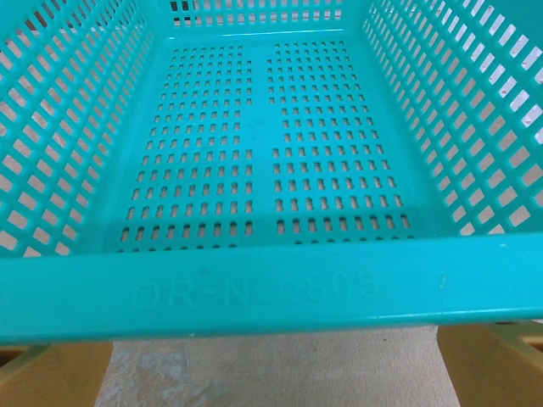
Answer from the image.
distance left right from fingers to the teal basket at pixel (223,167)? Close to 3.2 cm to the left.
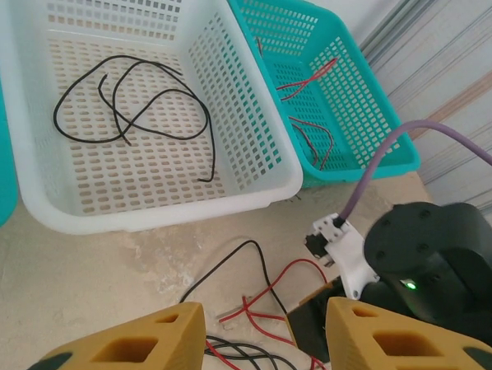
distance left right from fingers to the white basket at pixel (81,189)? Close to 19.2 cm to the left.
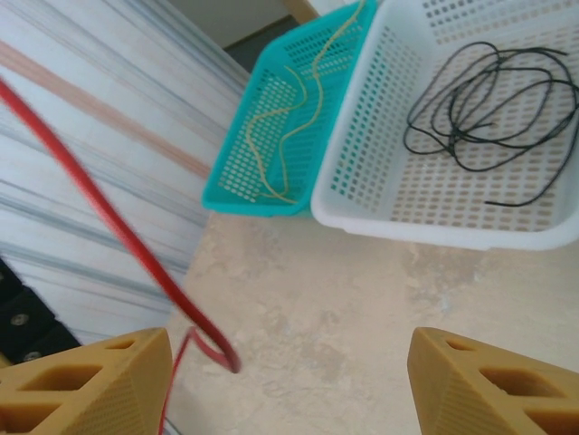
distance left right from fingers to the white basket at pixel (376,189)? Close to 11.1 cm to the right.
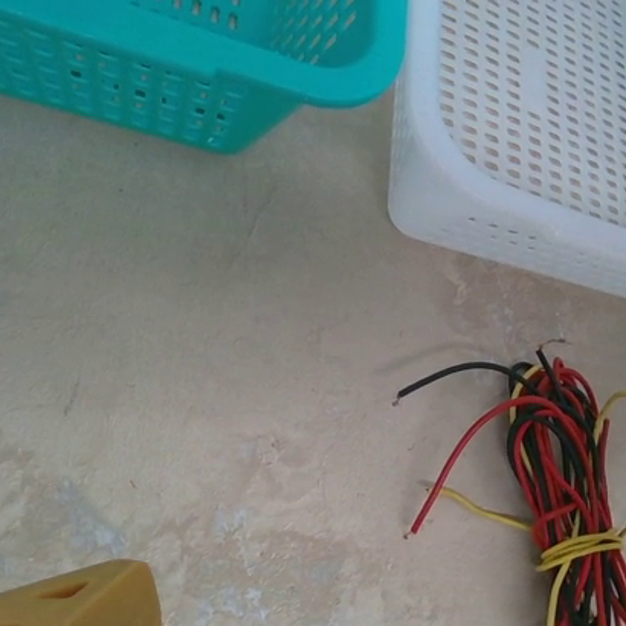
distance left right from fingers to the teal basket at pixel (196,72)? Close to 6.1 cm to the left.
